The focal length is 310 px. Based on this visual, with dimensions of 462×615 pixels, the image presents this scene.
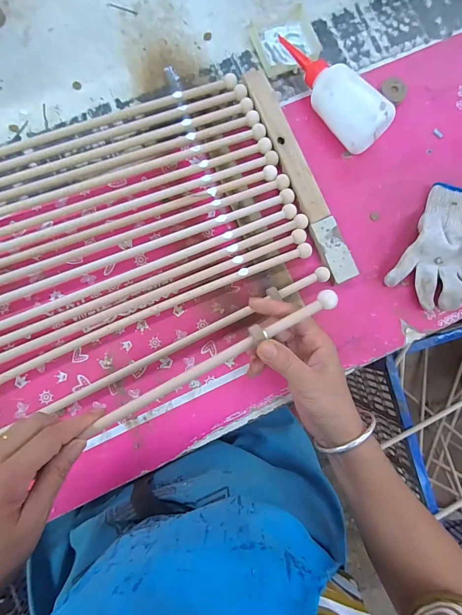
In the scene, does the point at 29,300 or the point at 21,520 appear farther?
the point at 29,300

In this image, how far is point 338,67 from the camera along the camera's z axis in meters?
0.369

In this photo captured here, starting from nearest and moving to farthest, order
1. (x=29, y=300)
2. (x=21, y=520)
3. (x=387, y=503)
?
(x=21, y=520) → (x=387, y=503) → (x=29, y=300)

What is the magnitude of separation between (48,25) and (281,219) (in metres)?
0.398

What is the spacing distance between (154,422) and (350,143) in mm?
413

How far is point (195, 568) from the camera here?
20.8 cm

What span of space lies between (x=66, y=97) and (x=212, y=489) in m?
0.504

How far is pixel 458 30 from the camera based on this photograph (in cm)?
43.9

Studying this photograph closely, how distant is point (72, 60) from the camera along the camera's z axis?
405mm

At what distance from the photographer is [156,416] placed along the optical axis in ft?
1.228

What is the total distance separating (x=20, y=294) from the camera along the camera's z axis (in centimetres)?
37.8

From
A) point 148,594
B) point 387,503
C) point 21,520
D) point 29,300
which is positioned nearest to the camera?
point 148,594

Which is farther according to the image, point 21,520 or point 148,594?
point 21,520

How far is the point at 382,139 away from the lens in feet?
1.376

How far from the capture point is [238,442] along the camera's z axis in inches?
16.03

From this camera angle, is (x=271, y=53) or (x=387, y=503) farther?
(x=271, y=53)

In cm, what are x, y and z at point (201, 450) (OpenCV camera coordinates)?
(-3.6, 17.1, 37.6)

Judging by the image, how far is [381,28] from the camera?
43.5cm

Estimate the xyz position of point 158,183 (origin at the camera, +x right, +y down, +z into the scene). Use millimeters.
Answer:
(-92, -157, 399)

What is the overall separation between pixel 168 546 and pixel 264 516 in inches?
3.56

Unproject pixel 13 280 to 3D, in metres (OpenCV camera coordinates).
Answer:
(-0.261, -0.032, 0.377)

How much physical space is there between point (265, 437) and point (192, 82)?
476 mm

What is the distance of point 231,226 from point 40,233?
0.768 ft
